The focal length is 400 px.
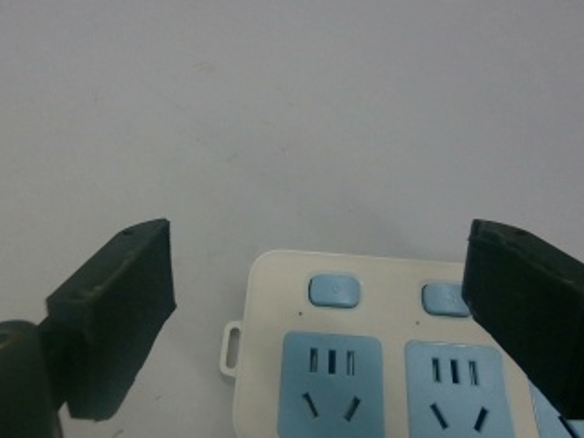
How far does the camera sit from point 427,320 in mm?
143

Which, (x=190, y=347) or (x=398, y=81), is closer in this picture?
(x=190, y=347)

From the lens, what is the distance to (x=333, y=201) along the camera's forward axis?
19.8 cm

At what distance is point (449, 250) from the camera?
188 mm

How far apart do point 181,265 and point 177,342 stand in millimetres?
34

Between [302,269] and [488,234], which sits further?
[302,269]

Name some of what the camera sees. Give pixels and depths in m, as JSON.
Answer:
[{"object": "white power strip", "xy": [407, 364], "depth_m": 0.136}]

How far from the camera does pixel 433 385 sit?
0.133 meters

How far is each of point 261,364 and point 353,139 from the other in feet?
0.429

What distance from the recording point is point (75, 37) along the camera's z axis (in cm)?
24.4

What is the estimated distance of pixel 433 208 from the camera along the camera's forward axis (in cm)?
19.8

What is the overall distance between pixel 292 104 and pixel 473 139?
0.334 feet

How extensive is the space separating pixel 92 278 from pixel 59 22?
254 mm

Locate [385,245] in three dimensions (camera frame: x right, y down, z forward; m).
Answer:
(0.044, 0.012, 0.188)

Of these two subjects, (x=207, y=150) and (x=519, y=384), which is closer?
(x=519, y=384)

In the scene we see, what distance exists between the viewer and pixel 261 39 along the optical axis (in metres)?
0.250

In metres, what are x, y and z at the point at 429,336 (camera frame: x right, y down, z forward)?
(0.048, 0.041, 0.140)

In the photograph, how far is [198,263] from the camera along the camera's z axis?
7.06 inches
